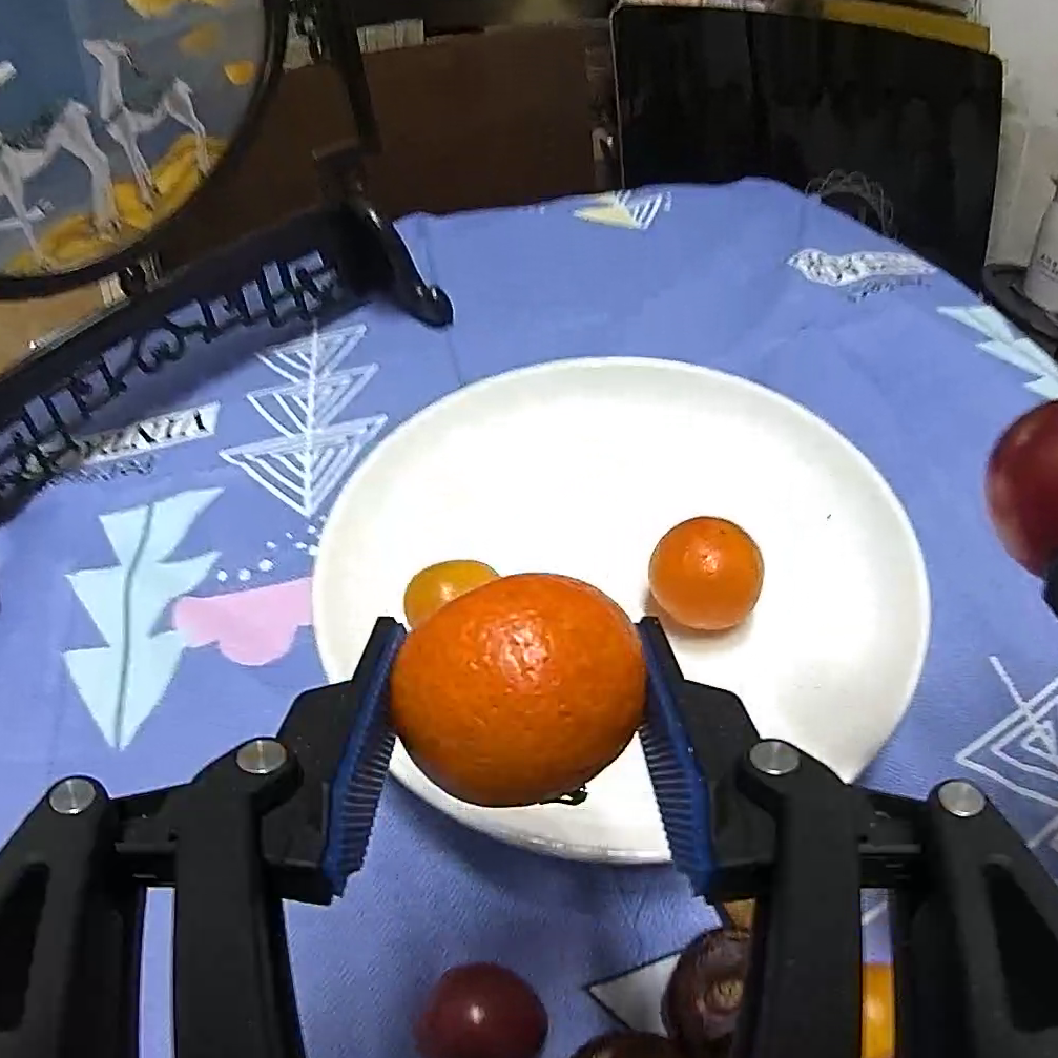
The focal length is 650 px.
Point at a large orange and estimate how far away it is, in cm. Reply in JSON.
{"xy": [518, 690], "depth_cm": 8.9}
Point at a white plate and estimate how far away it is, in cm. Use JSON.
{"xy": [609, 437], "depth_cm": 33.6}
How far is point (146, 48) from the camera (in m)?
0.279
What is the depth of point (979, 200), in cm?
112.6
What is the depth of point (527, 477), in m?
0.324
